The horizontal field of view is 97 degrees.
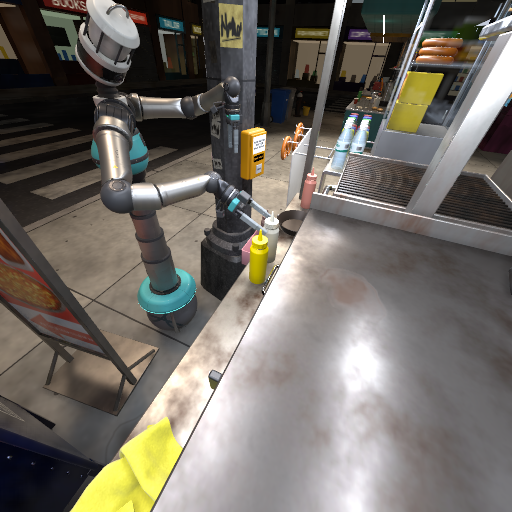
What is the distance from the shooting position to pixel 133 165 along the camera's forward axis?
872 mm

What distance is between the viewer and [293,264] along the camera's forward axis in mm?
378

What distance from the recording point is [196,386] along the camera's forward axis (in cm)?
52.1

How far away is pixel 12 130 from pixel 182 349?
8026mm

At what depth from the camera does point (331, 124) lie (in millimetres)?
7577

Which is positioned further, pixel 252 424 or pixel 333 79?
pixel 333 79

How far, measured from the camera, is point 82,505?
36.4 centimetres

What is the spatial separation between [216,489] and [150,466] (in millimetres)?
325

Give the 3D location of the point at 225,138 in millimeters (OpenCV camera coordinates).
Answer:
(-154, -595, 1142)

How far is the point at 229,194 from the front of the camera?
0.719 metres

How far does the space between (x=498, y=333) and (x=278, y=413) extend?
1.019 ft

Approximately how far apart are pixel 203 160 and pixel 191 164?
0.303 metres

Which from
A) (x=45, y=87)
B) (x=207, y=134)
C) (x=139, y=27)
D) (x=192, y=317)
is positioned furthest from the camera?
(x=139, y=27)

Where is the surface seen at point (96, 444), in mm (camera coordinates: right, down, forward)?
(-807, 953, 1141)

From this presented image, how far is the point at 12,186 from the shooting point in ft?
11.349

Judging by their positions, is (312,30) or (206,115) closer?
(206,115)

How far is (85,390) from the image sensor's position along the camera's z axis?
4.274ft

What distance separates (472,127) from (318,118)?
2.507 feet

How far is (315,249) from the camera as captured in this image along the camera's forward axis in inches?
16.19

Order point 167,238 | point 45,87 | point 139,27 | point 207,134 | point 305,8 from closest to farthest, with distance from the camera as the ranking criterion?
point 167,238 → point 207,134 → point 45,87 → point 139,27 → point 305,8

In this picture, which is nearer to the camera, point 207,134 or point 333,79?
point 207,134

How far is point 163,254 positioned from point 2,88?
52.173 ft

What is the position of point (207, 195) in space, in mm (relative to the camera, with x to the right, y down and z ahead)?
(-700, -873, 3256)
